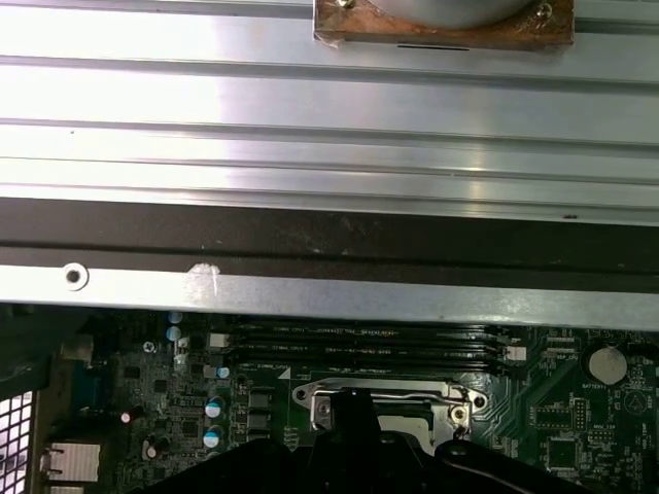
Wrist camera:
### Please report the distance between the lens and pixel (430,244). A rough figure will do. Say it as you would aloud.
Three inches

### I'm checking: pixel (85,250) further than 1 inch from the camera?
Yep

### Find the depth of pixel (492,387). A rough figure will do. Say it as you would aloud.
Nine inches

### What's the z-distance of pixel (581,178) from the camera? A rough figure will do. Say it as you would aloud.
Ten inches

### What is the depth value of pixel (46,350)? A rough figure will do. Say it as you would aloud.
Six inches

